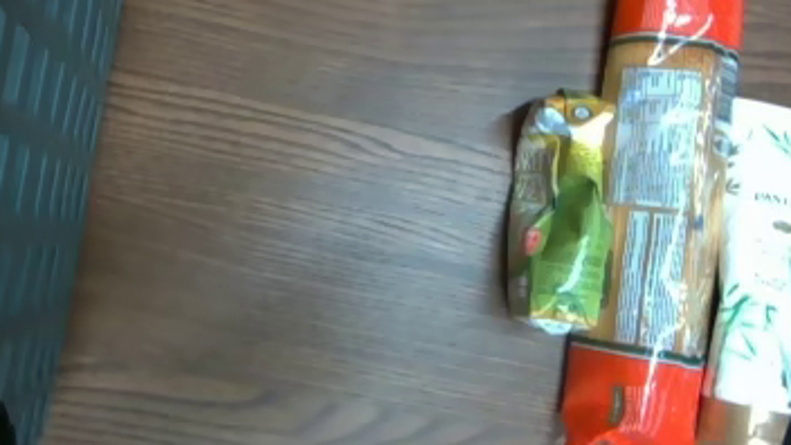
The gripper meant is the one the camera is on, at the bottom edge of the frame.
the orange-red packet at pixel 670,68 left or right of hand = Right
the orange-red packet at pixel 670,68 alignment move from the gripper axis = Right 0.163 meters, down 0.054 meters
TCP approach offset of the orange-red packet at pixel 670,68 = 0.335 meters
